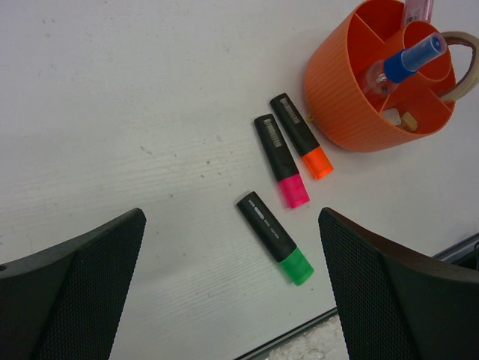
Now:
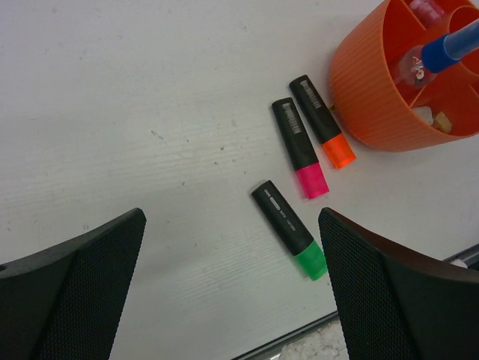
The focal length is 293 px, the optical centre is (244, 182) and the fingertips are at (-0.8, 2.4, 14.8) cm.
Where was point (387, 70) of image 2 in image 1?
[355, 82]
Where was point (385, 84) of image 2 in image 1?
[355, 94]
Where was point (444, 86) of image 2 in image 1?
[407, 91]
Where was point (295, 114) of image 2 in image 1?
[275, 129]
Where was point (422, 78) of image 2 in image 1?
[387, 87]
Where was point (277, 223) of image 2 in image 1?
[261, 232]
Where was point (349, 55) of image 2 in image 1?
[321, 69]
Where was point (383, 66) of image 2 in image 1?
[352, 79]
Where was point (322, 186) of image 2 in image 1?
[303, 196]
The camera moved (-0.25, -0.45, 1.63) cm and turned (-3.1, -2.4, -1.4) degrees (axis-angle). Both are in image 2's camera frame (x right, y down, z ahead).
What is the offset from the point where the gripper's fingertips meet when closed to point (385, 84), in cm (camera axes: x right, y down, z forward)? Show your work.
In image 1: (355, 94)
Lens distortion: too large to triangulate
Depth by eye ≈ 23.9 cm
Right of the camera = (x - centre x) · depth / focal length = (385 - 244) · 23.9 / 293 = 11.5 cm
Down from the camera = (y - centre y) · depth / focal length = (84 - 182) · 23.9 / 293 = -8.0 cm
From the fingertips = (right, down, depth) - fingertips = (11.5, -8.0, 23.9) - (-0.8, 2.4, 14.8) = (12.3, -10.4, 9.1) cm
Would the fingertips close on that exact spot? no
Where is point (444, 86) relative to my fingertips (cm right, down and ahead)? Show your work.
In image 1: (407, 91)
Lens distortion: too large to triangulate
Depth by eye ≈ 25.4 cm
Right of the camera ≈ 17.7 cm
Down from the camera ≈ -8.4 cm
From the fingertips = (right, down, depth) - fingertips = (17.7, -8.4, 25.4) - (-0.8, 2.4, 14.8) = (18.5, -10.8, 10.6) cm
Would the fingertips close on that exact spot? no
